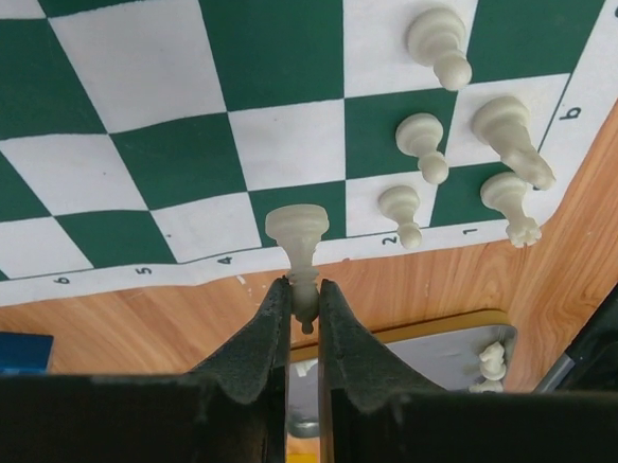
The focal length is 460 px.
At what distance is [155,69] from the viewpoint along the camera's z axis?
128mm

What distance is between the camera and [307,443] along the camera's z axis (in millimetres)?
90

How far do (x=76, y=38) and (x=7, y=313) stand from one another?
164 millimetres

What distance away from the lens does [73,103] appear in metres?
0.13

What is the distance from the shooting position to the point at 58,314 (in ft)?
0.75

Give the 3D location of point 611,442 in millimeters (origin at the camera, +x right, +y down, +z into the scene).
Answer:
(21, 15, 32)

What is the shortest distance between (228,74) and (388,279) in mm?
143

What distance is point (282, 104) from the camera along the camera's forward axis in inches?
5.62

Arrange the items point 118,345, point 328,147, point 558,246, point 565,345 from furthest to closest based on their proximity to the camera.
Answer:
point 565,345 → point 118,345 → point 558,246 → point 328,147

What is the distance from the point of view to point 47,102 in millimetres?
132

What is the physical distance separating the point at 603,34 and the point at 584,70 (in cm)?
1.2

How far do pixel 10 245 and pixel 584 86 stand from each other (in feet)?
0.72

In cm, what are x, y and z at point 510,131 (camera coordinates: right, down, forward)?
(6.4, -3.2, 14.5)

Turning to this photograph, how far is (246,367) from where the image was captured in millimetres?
77

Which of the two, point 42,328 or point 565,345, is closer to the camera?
point 42,328

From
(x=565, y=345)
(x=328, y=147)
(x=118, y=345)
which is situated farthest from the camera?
(x=565, y=345)

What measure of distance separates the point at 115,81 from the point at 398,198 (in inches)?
4.20

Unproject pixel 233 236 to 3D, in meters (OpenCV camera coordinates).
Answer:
(-0.032, 0.002, 0.193)

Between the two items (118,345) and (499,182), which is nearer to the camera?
(499,182)

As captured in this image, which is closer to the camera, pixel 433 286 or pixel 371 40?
pixel 371 40

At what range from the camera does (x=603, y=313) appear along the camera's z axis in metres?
0.31

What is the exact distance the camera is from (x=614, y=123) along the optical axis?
6.60 inches
